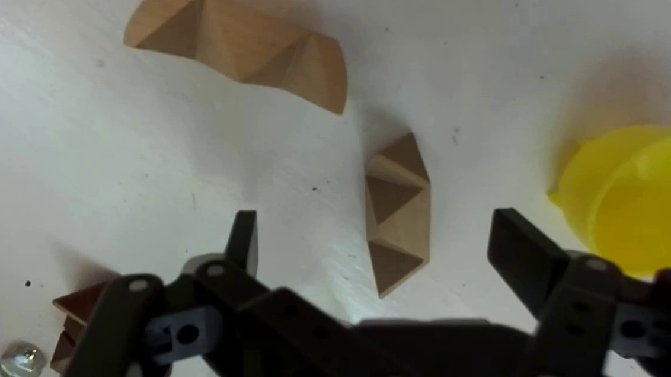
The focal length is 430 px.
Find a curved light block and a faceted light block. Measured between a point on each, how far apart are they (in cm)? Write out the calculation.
Curved light block: pixel (243, 39), depth ≈ 13.5 cm
Faceted light block: pixel (403, 216), depth ≈ 15.8 cm
Difference across the image ≈ 8.0 cm
Depth difference = 15.8 - 13.5 = 2.3 cm
Straight-line distance = sqrt(difference across the image^2 + depth difference^2) = sqrt(8.0^2 + 2.3^2) = 8.3 cm
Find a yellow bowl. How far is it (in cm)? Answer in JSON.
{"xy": [620, 198], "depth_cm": 18.4}
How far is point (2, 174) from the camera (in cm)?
16.7
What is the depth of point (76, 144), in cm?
16.5
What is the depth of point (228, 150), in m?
0.170
